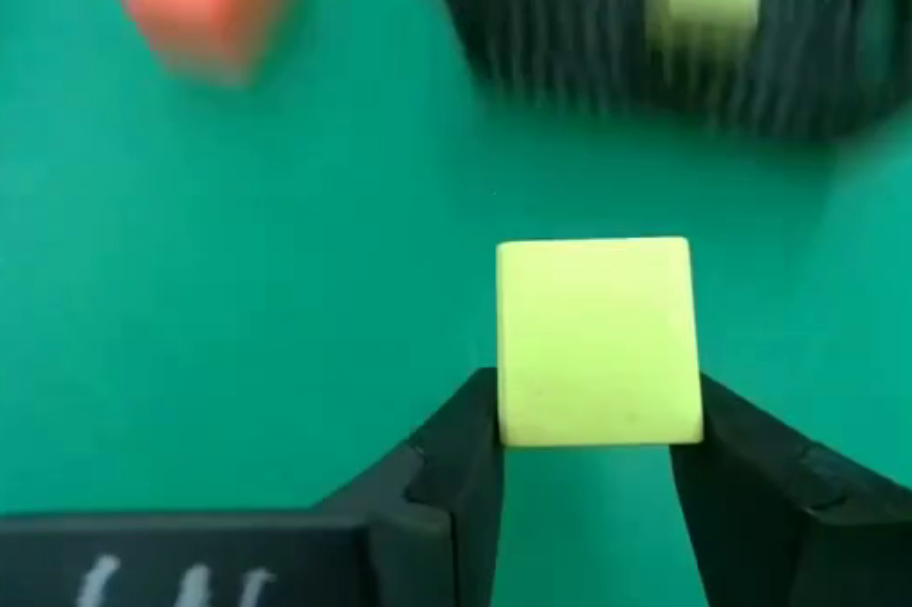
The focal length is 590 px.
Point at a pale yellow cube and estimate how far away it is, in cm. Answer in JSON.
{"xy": [599, 371], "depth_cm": 8.5}
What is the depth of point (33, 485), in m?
0.141
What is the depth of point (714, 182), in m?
0.184
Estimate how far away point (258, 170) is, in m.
0.178
